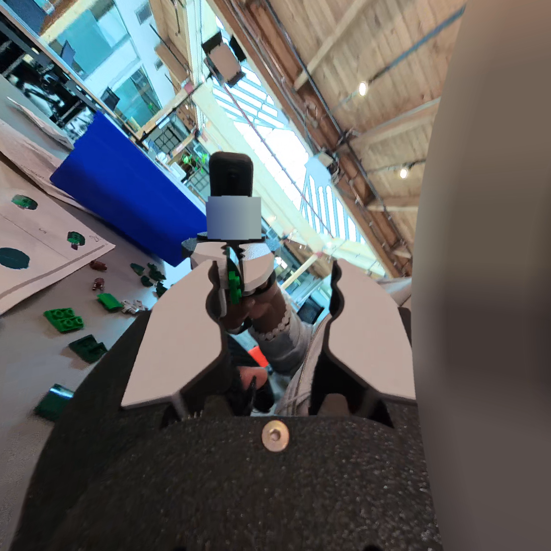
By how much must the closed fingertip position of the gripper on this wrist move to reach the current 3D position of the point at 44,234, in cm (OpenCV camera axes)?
(-20.6, -2.8, 6.1)

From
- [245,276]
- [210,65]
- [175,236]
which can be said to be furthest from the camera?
[210,65]

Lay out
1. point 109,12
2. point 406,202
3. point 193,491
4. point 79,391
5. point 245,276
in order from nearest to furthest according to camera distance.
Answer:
1. point 193,491
2. point 79,391
3. point 245,276
4. point 406,202
5. point 109,12

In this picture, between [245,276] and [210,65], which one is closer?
[245,276]

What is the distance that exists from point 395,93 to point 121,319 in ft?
12.545

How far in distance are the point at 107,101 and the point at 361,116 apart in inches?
184.12

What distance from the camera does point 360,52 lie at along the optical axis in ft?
9.223

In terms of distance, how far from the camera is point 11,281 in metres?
0.141

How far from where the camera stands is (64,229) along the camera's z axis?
237 millimetres

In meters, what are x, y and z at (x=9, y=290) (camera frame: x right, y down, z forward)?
(-0.156, 0.009, 0.135)

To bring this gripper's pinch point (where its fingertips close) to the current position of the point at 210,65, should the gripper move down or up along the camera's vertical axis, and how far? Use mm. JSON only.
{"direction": "up", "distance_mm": 1635}

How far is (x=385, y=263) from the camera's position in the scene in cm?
492.3

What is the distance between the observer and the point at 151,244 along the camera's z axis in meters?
0.363

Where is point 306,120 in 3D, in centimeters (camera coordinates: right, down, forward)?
(54.7, -269.5, 402.3)

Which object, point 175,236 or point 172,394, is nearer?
point 172,394

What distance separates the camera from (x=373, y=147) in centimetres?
369.5

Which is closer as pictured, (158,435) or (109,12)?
(158,435)

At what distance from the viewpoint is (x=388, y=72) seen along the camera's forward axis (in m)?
2.722

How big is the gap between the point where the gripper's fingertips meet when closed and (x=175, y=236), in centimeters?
28.2

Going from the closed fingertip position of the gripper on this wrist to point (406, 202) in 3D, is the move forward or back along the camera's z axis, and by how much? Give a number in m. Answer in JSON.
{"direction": "forward", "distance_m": 3.657}

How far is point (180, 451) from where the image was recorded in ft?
0.156

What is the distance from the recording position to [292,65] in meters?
3.747

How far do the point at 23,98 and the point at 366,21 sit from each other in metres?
3.479

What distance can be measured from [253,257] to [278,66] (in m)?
4.775

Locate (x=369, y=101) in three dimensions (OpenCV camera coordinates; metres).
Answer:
(1.302, -2.404, 3.193)

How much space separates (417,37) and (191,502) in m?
3.549

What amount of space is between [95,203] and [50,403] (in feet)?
0.942
